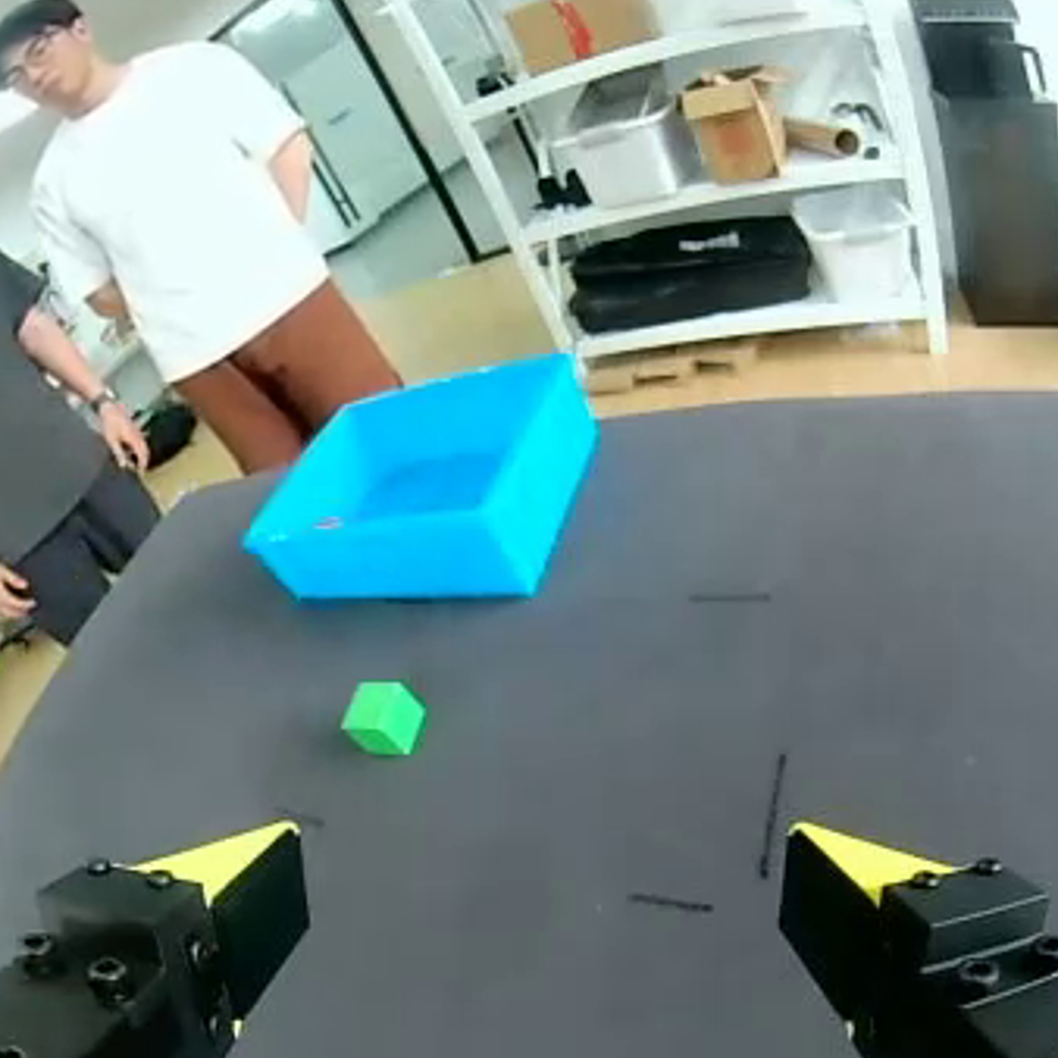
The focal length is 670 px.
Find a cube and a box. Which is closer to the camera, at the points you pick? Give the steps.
Cube: pixel (383, 715), depth ≈ 34.8 cm
Box: pixel (395, 555), depth ≈ 40.5 cm
Compare the depths: 34.8 < 40.5
Answer: cube
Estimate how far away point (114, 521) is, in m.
1.143
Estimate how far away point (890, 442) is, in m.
0.375
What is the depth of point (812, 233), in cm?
143.7
